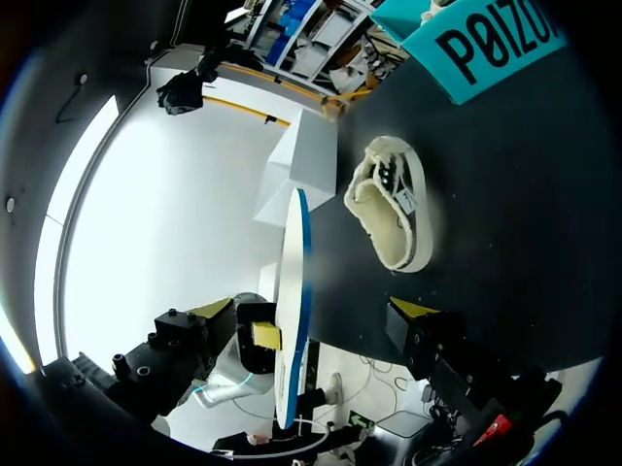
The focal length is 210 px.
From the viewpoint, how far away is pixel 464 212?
227 millimetres

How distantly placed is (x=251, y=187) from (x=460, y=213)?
1.70 m

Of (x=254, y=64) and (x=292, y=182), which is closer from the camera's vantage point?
(x=292, y=182)

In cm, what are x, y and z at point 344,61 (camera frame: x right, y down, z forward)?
(36.5, -193.4, 174.1)

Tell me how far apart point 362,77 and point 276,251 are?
210.7cm

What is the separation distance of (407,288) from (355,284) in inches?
5.23

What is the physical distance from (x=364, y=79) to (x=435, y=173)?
224.4 cm

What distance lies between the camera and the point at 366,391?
1049 mm

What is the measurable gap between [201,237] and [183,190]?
1.421 ft

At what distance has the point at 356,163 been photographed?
50.2cm

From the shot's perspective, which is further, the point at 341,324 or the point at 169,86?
the point at 169,86

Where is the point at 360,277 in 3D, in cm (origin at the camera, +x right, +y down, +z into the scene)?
(9.4, 9.3, 39.6)

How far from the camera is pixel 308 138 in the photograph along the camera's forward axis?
0.56m

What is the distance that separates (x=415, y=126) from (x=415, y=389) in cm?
109.3

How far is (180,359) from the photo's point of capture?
0.186 ft

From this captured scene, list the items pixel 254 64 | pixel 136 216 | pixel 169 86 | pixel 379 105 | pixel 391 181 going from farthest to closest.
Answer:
pixel 254 64, pixel 136 216, pixel 169 86, pixel 379 105, pixel 391 181

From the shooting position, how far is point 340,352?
4.671 ft

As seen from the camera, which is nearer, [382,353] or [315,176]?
[382,353]

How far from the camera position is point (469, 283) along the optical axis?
19.8cm

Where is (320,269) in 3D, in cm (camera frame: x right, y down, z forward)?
(2.0, 10.4, 54.3)

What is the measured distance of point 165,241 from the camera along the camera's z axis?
1.32m

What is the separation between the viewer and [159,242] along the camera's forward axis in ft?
4.26

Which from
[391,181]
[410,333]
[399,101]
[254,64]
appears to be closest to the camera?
[410,333]
